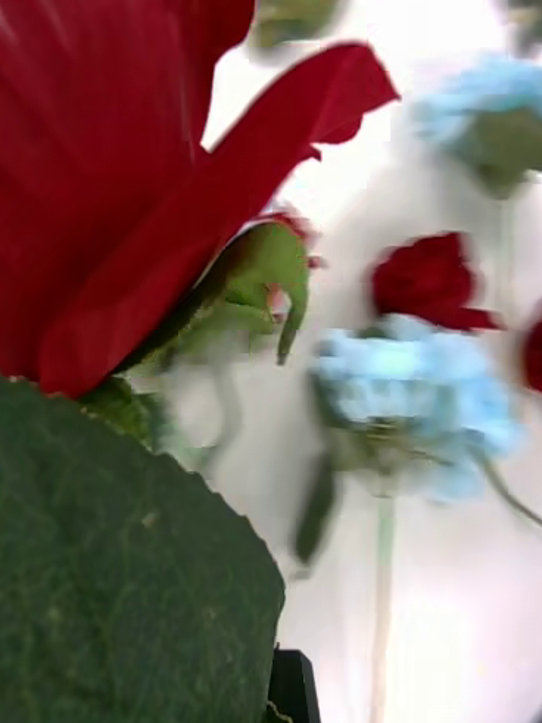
**Question:** what's the real distance pixel column 466, row 86 to pixel column 393, row 489
Reply in plain English.
**Answer:** Straight-line distance, pixel column 466, row 86 to pixel column 393, row 489: 31.1 centimeters.

**Question:** Estimate how far from the lens pixel column 426, row 155 is. Reply in plain English.
**Answer:** Pixel column 426, row 155 is at a depth of 49.3 centimeters.

**Question:** What's the distance from my viewpoint to pixel column 274, row 66? Reply in plain English.
**Answer:** Judging by eye, pixel column 274, row 66 is 40.3 centimeters from the camera.

**Question:** camera to pixel column 393, row 489 distance pls
Reply in plain English.
**Answer:** The z-distance from the camera to pixel column 393, row 489 is 43.1 centimeters.

**Question:** Depth-wise, which is further back, pixel column 438, row 125 or pixel column 517, row 243? Reply in plain English.
**Answer:** Out of pixel column 438, row 125 and pixel column 517, row 243, the one further from the camera is pixel column 517, row 243.

**Question:** Find the depth of pixel column 466, row 86. Reply in plain English.
**Answer:** Relative to the camera, pixel column 466, row 86 sits at a depth of 44.9 centimeters.

**Question:** Where along the depth axis is pixel column 321, row 198, counting from the camera? Reply in plain English.
**Answer:** Measured from the camera, pixel column 321, row 198 is 41.8 centimeters away.

